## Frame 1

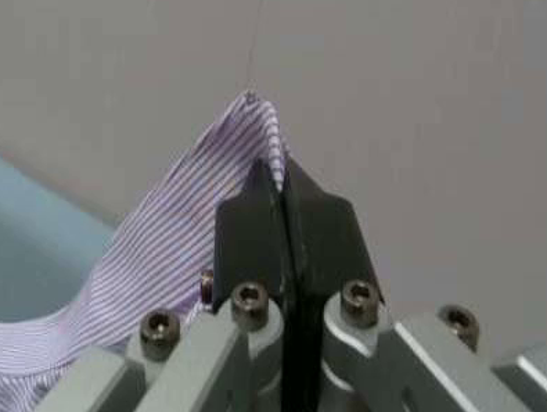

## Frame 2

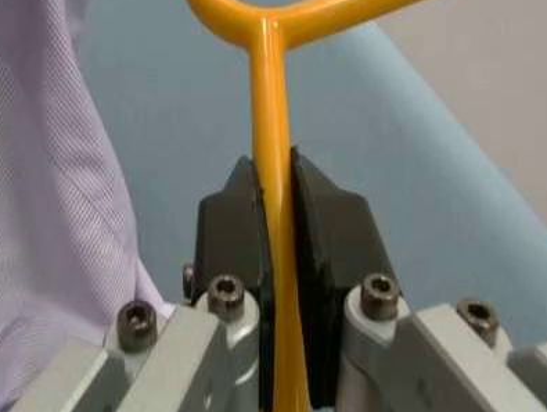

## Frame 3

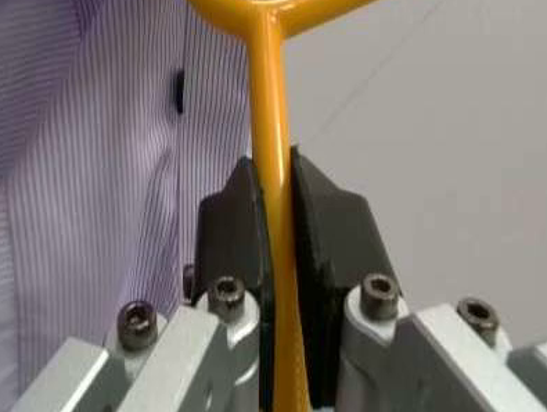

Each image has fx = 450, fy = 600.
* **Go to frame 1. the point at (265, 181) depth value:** 5 inches
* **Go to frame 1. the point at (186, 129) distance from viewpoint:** 26 inches
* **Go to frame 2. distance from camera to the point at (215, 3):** 6 inches
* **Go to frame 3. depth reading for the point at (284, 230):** 5 inches
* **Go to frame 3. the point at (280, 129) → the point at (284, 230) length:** 1 inch
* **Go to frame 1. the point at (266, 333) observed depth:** 4 inches
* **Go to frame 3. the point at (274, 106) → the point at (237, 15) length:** 1 inch
